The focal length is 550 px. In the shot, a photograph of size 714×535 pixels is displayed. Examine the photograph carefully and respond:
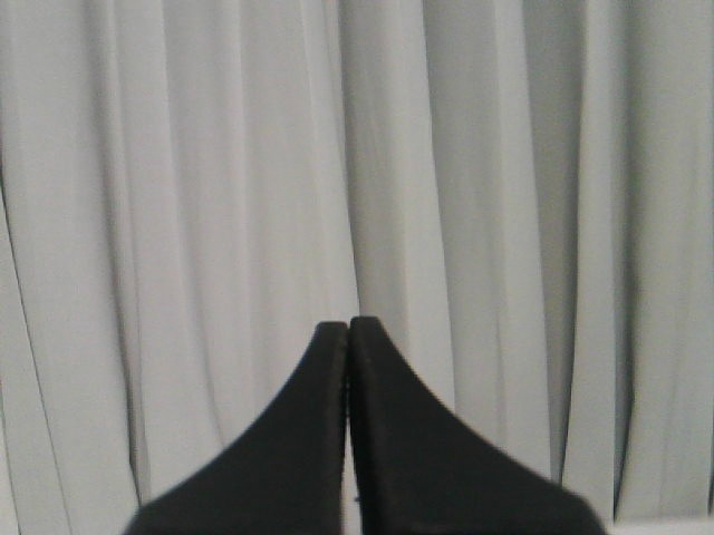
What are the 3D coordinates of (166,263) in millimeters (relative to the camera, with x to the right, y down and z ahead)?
(-212, 23, 610)

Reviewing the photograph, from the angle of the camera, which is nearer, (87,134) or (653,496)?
(87,134)

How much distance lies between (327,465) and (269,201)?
1.853 feet

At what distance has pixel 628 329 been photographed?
2.199 feet

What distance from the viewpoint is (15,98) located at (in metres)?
0.56

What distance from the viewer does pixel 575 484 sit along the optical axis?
675mm

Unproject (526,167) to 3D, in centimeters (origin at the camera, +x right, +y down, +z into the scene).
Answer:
(18.9, -8.5, 61.5)

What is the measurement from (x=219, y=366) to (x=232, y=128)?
27.6cm

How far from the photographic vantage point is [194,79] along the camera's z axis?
1.944ft

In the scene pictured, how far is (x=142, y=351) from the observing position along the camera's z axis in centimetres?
62.4

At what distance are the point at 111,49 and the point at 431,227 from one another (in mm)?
383

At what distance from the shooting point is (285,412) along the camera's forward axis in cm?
8.5

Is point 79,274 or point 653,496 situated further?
point 653,496

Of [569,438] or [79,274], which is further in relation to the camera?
[569,438]

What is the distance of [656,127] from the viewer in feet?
2.06

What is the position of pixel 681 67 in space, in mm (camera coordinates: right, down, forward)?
(358, -194, 610)

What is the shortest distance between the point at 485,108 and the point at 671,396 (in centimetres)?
40.8

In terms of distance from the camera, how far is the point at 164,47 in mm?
575

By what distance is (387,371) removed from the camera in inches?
3.91

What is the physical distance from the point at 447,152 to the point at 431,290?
6.30 inches

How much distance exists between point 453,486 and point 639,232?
675 mm
